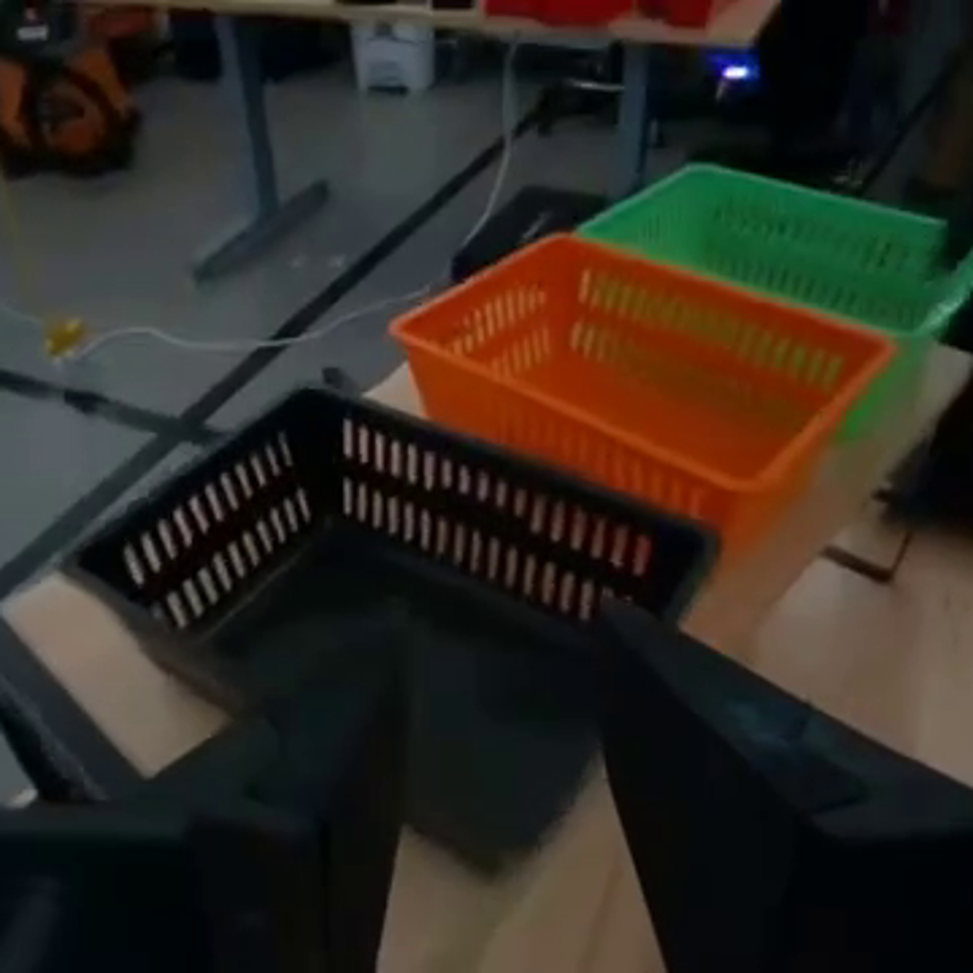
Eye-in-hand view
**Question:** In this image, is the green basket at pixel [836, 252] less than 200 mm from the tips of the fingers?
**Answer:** No

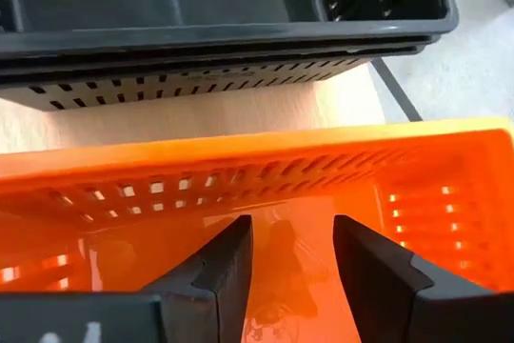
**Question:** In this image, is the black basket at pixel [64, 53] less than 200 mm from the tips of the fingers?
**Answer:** Yes

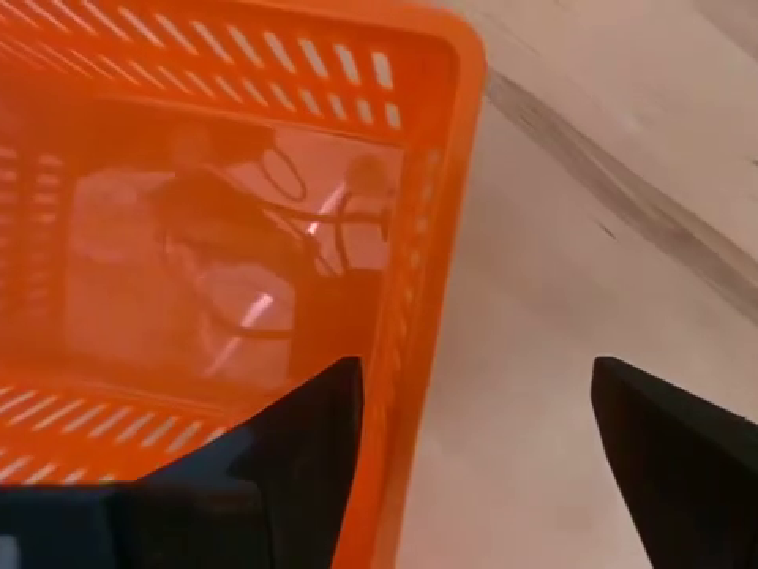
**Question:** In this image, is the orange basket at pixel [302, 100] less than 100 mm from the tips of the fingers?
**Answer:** Yes

